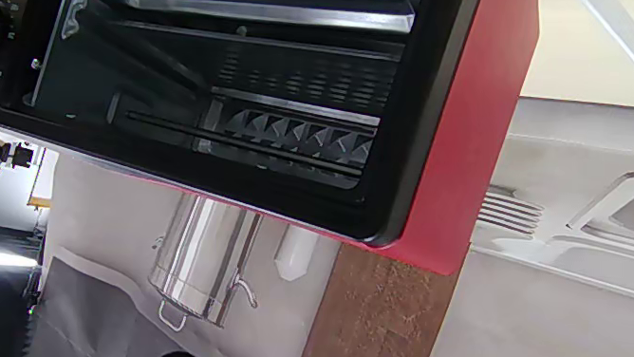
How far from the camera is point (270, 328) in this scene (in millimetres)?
635

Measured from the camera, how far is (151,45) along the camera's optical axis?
0.39 m

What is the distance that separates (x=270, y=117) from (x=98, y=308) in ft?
2.16

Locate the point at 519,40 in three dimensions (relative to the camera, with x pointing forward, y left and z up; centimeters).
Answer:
(32.9, -12.1, 8.1)

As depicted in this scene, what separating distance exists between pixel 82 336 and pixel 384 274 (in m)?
0.65

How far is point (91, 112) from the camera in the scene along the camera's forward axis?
0.36 metres

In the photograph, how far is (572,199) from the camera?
483mm

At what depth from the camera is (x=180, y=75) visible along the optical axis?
42.3 cm

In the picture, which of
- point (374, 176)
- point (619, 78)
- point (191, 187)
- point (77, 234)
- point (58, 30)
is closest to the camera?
point (374, 176)

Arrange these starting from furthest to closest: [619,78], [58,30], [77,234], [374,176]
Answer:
[77,234]
[619,78]
[58,30]
[374,176]

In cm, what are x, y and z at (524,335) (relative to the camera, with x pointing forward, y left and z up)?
(48.1, -19.4, -14.7)

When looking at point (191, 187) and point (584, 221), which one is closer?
point (191, 187)

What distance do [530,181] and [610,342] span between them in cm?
16.0

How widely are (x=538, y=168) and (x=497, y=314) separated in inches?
5.70

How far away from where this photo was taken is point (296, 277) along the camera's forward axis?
631mm

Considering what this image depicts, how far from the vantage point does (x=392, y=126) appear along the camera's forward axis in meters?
0.20

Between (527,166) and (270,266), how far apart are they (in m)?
0.32

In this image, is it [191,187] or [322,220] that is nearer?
[322,220]

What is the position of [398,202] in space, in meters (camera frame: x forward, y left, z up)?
(0.191, -0.029, -0.009)

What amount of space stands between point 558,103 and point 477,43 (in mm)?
301

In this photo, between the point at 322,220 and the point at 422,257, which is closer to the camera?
the point at 322,220

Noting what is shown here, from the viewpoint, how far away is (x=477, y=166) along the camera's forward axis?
0.31m

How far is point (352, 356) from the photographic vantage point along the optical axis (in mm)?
558
